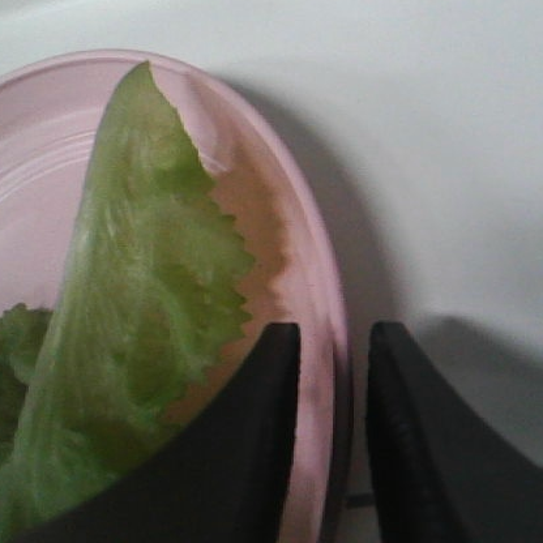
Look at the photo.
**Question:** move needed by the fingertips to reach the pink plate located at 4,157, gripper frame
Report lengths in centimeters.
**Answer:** left 11.0; up 0.9; forward 11.1

